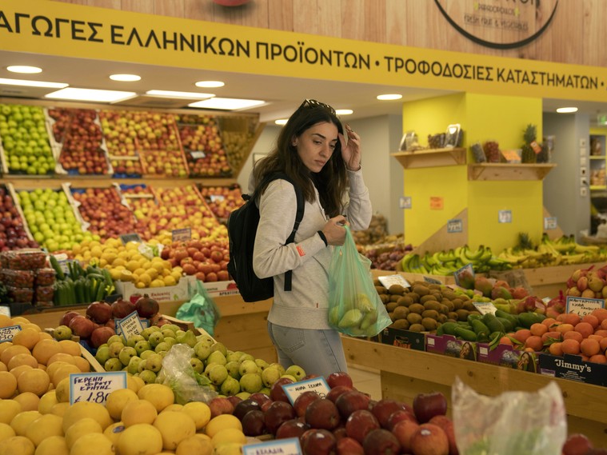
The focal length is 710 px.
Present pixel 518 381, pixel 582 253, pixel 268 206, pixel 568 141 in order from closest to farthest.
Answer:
pixel 268 206 → pixel 518 381 → pixel 582 253 → pixel 568 141

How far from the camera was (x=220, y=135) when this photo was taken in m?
8.30

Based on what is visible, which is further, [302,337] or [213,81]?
[213,81]

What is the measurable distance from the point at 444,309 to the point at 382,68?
2.58 m

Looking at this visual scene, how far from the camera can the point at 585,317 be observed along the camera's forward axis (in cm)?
346

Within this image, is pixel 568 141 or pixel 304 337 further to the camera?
pixel 568 141

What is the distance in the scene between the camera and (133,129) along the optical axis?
7.74m

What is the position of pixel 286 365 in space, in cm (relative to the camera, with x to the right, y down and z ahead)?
(-7, 57, 293)

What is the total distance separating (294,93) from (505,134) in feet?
7.31

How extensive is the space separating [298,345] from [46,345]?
0.97 meters

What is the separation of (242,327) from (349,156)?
105 inches

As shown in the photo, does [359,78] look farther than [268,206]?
Yes

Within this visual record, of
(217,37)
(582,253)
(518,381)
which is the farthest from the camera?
(582,253)

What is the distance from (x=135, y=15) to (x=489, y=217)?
4.02 m

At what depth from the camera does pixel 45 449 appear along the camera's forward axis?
1.77 m

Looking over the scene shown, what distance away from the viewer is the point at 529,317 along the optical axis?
12.4 ft

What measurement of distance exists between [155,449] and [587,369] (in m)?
2.12

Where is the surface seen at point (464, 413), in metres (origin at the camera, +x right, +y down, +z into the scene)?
(0.29, 0.33, 1.27)

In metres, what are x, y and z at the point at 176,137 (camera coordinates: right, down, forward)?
(-1.44, -1.02, 7.99)

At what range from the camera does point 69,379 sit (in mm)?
2059

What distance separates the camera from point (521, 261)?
6716 millimetres

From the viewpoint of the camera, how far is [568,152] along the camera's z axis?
9.72m

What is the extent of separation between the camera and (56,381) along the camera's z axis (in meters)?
2.43
